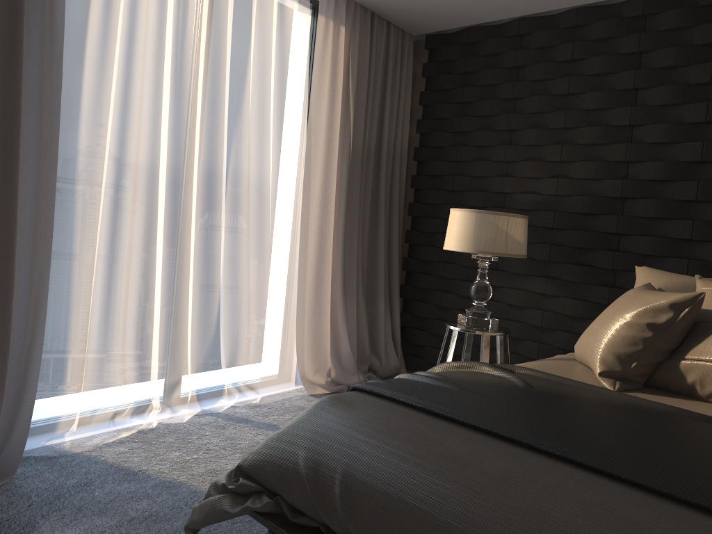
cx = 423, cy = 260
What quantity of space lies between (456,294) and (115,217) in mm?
2159

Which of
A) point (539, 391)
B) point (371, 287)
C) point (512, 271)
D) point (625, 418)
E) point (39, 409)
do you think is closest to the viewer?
point (625, 418)

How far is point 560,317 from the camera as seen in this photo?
11.8 feet

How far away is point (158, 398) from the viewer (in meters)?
3.00

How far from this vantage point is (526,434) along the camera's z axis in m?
1.54

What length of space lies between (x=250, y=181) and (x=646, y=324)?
2.25 meters

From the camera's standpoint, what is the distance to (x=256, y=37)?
10.9 feet

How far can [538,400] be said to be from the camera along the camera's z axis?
5.98ft

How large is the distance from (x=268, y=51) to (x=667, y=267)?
8.01 ft

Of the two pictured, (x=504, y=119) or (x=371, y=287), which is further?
(x=371, y=287)

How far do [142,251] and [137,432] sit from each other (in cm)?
87

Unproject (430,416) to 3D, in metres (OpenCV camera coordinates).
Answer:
(0.02, 0.44, 1.72)

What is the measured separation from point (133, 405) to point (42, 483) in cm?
67

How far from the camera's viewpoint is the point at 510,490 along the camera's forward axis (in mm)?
1344

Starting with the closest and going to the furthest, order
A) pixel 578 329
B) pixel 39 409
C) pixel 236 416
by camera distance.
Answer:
pixel 39 409 < pixel 236 416 < pixel 578 329

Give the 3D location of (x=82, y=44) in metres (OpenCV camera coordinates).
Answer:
(-1.42, -0.90, 2.55)

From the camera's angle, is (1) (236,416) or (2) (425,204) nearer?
(1) (236,416)

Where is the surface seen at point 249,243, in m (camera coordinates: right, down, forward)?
(-0.98, -0.10, 3.43)

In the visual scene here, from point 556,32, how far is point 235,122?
195 centimetres

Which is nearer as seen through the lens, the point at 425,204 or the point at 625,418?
the point at 625,418

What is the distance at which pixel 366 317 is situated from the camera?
4121 millimetres

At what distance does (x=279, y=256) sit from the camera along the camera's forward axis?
3661 mm

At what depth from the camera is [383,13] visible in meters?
4.04
